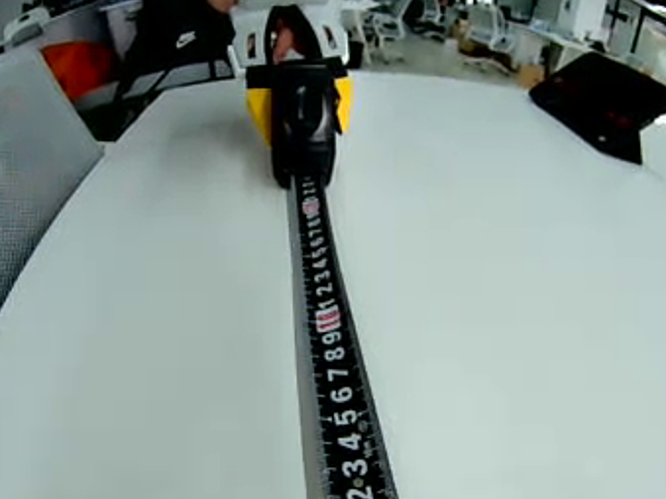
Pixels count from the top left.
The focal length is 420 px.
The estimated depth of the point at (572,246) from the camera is 25.4 centimeters.
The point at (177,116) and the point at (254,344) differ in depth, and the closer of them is the point at (254,344).
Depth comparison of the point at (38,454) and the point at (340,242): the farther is the point at (340,242).
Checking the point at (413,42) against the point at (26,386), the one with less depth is the point at (26,386).
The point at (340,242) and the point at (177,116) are 33.1 centimeters apart.
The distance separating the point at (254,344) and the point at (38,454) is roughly 11.4 centimeters.
